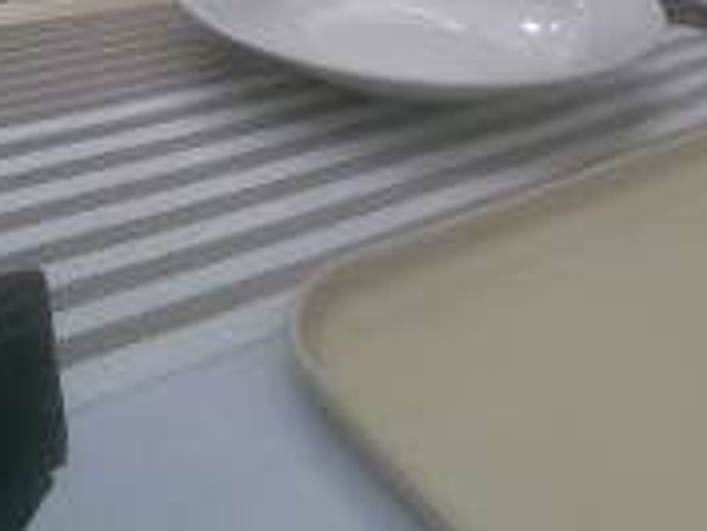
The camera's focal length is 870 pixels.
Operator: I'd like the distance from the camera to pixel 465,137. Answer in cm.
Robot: Approximately 33.2 cm.
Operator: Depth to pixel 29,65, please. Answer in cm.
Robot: It's about 35.8 cm away.
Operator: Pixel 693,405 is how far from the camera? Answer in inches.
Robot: The camera is 8.6 in from pixel 693,405.
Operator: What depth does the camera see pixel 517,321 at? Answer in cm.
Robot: That's 24.0 cm.
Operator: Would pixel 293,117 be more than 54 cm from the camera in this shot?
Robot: no
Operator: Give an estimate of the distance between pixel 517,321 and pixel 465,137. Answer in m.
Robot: Close to 0.113 m.
